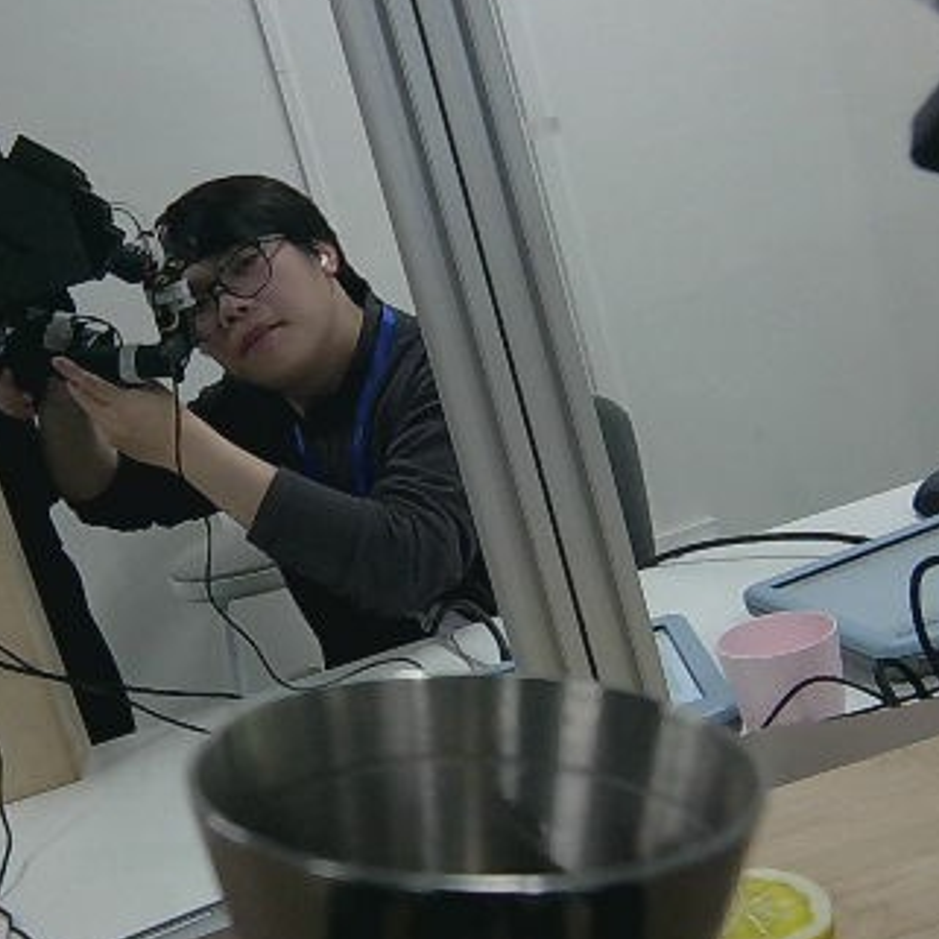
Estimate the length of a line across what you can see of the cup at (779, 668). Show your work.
True size ~ 6.8 cm
Opposite edges: (727, 677), (840, 659)
Apparent size = sqrt((840 - 727)**2 + (677 - 659)**2) = 114 px
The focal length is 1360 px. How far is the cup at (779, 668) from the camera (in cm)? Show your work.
Depth = focal length * true size / apparent size = 1360 * 6.8 / 114 = 81.1 cm
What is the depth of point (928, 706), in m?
0.649
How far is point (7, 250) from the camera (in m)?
1.157
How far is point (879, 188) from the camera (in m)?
2.594
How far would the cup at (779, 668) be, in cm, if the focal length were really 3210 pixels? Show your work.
Depth = focal length * true size / apparent size = 3210 * 6.8 / 114 = 191.5 cm
